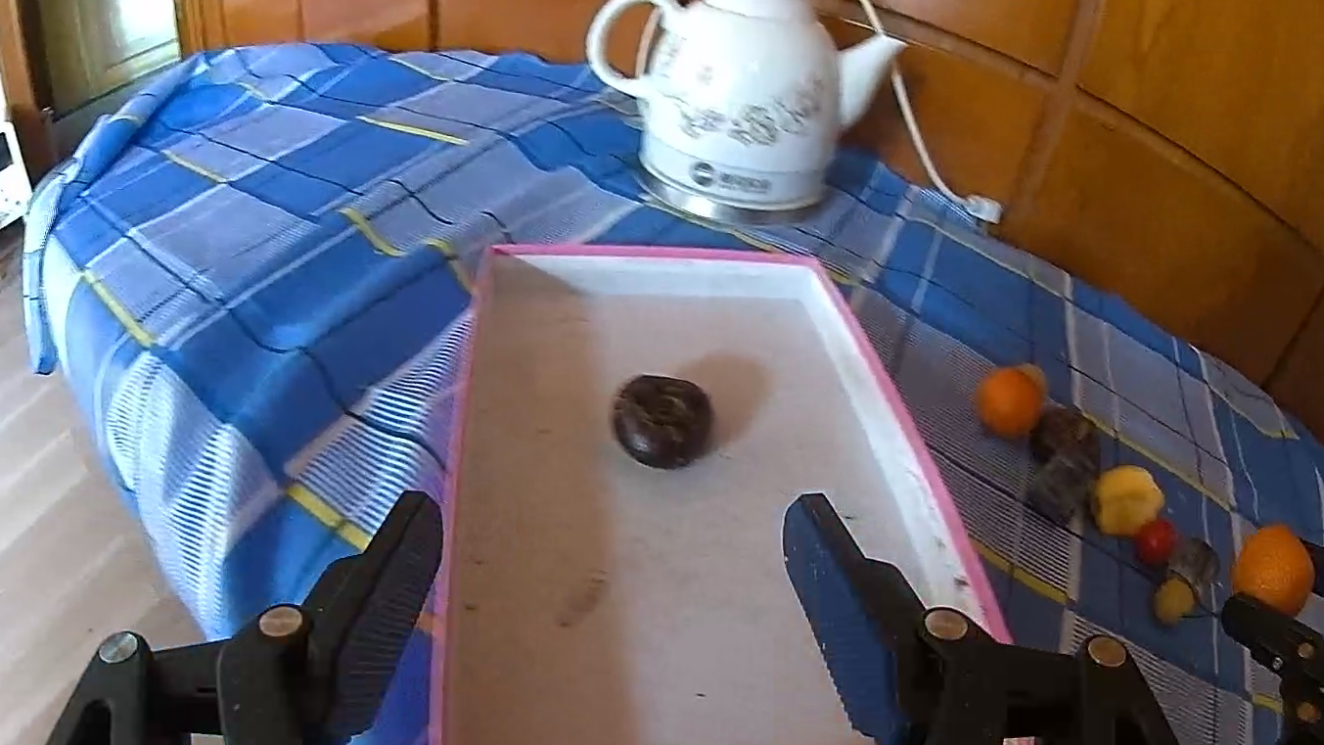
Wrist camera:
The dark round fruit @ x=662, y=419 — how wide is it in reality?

4.0 centimeters

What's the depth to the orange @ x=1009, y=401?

26.3 centimeters

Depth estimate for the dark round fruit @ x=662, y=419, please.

23.5 centimeters

